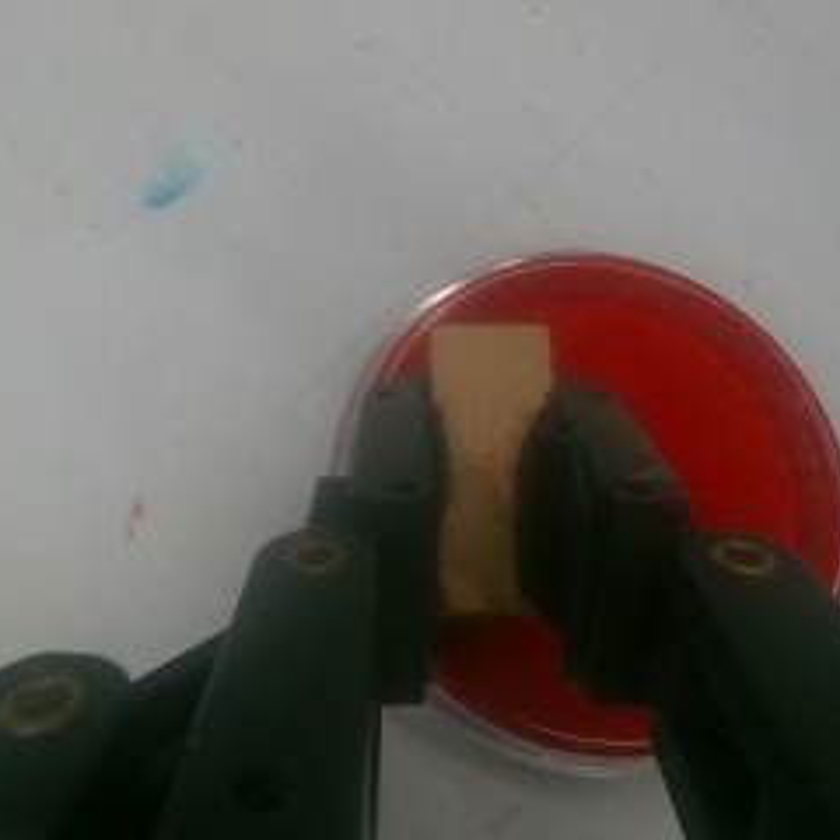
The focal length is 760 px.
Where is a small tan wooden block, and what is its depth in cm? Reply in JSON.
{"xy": [488, 358], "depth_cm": 9.5}
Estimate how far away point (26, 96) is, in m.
0.14
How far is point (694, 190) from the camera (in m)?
0.15
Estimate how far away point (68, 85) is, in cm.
14.5
